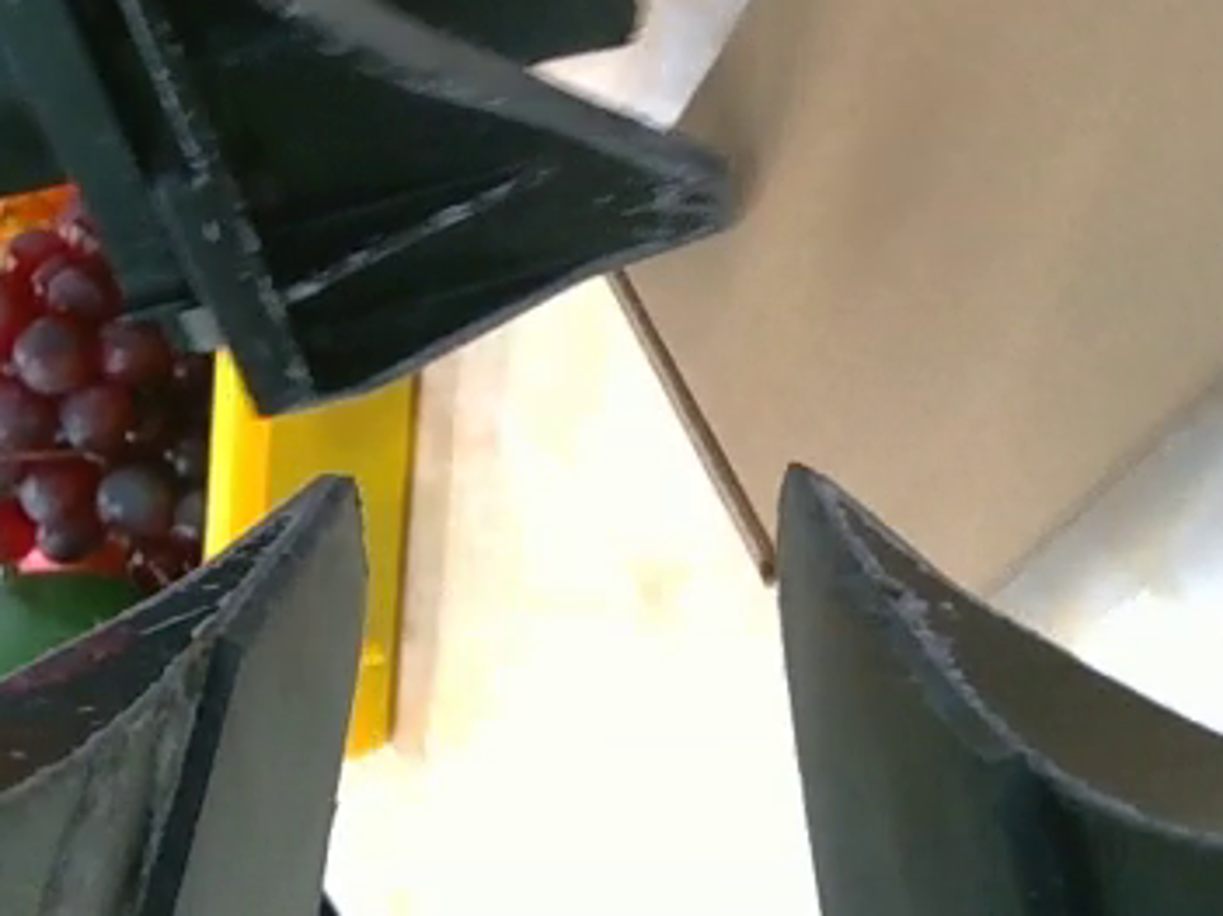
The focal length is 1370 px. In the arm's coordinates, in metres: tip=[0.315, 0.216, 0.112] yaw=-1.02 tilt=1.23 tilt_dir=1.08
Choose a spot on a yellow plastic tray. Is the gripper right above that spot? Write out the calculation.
Yellow plastic tray: at (353, 440)
Going straight down, the gripper lands at: (1014, 482)
Error right in the image ≈ -0.225 m
Error up in the image ≈ 0.003 m
Image right, in the arm's axes = (cos(yaw), sin(yaw)) = (cos(-1.02), sin(-1.02)) = (0.523, -0.852)
Image up, in the arm's axes = (-sin(yaw), cos(yaw)) = (0.852, 0.523)
Move = error right * image right + error up * image up = -0.225 * (0.523, -0.852) + 0.003 * (0.852, 0.523) = (-0.115, 0.193) m
Target = tip + move = (0.315, 0.216) + (-0.115, 0.193) = (0.200, 0.409) m
Length of the move = sqrt((-0.115)^2 + 0.193^2) = 0.225 m
Lined up (within 0.02 m)? 0.225 >= 0.02, so no
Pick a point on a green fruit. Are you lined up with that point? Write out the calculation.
Green fruit: at (22, 618)
Going straight down, the gripper lands at: (1014, 482)
Error right in the image ≈ -0.263 m
Error up in the image ≈ -0.044 m
Image right, in the arm's axes = (cos(yaw), sin(yaw)) = (cos(-1.02), sin(-1.02)) = (0.523, -0.852)
Image up, in the arm's axes = (-sin(yaw), cos(yaw)) = (0.852, 0.523)
Move = error right * image right + error up * image up = -0.263 * (0.523, -0.852) + (-0.044) * (0.852, 0.523) = (-0.175, 0.201) m
Target = tip + move = (0.315, 0.216) + (-0.175, 0.201) = (0.140, 0.417) m
Length of the move = sqrt((-0.175)^2 + 0.201^2) = 0.267 m
Lined up (within 0.02 m)? 0.267 >= 0.02, so no
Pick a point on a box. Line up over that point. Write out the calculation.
Box: at (1074, 85)
Going straight down, the gripper lands at: (1014, 482)
Error right in the image ≈ 0.012 m
Error up in the image ≈ 0.055 m
Image right, in the arm's axes = (cos(yaw), sin(yaw)) = (cos(-1.02), sin(-1.02)) = (0.523, -0.852)
Image up, in the arm's axes = (-sin(yaw), cos(yaw)) = (0.852, 0.523)
Move = error right * image right + error up * image up = 0.012 * (0.523, -0.852) + 0.055 * (0.852, 0.523) = (0.053, 0.019) m
Target = tip + move = (0.315, 0.216) + (0.053, 0.019) = (0.368, 0.235) m
Length of the move = sqrt(0.053^2 + 0.019^2) = 0.056 m
Lined up already (within 0.02 m)? 0.056 >= 0.02, so no
